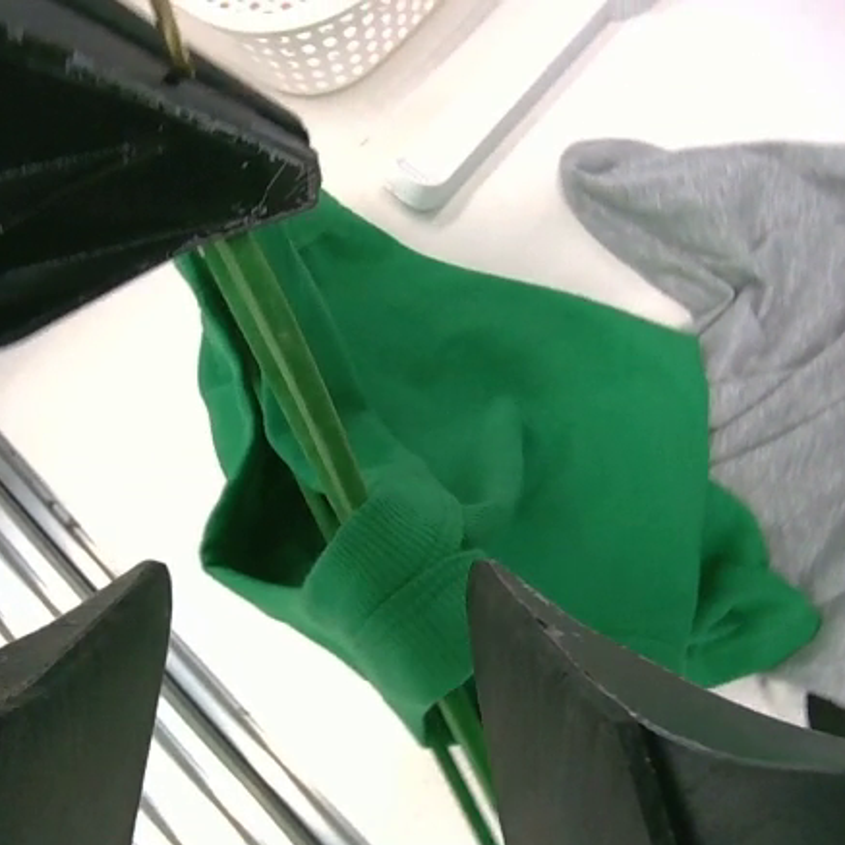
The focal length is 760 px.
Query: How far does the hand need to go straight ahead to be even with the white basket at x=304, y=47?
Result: Something like 34.1 cm.
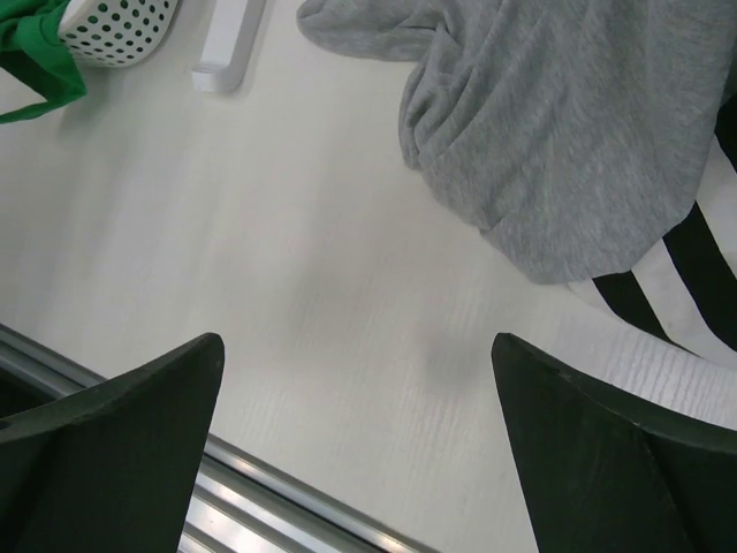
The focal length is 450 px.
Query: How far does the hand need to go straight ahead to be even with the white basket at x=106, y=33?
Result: Something like 28.9 cm.
